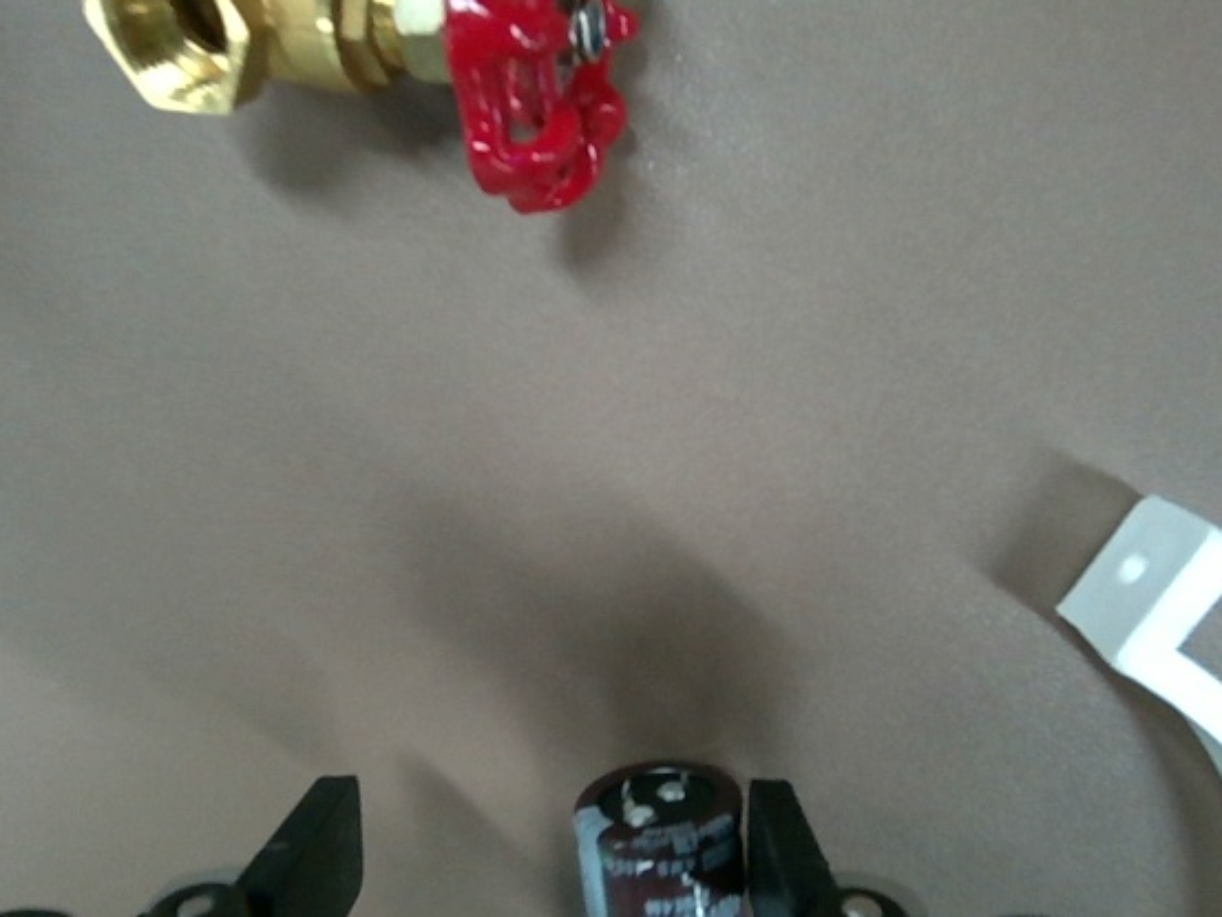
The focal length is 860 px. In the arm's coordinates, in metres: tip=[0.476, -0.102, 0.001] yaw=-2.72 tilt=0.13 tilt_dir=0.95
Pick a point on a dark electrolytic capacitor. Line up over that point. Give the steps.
Dark electrolytic capacitor: at (668, 898)
Going straight down, the gripper lands at: (561, 813)
Error right in the image ≈ 0.023 m
Error up in the image ≈ 0.003 m
Image right, in the arm's axes = (cos(yaw), sin(yaw)) = (cos(-2.72), sin(-2.72)) = (-0.912, -0.409)
Image up, in the arm's axes = (-sin(yaw), cos(yaw)) = (0.409, -0.912)
Move = error right × image right + error up × image up = 0.023 × (-0.912, -0.409) + 0.003 × (0.409, -0.912) = (-0.020, -0.012) m
Target = tip + move = (0.476, -0.102) + (-0.020, -0.012) = (0.456, -0.114) m
Distance to move = √((-0.020)² + (-0.012)²) = 0.023 m
Already lined up (within 0.02 m)? 0.023 ≥ 0.02, so no
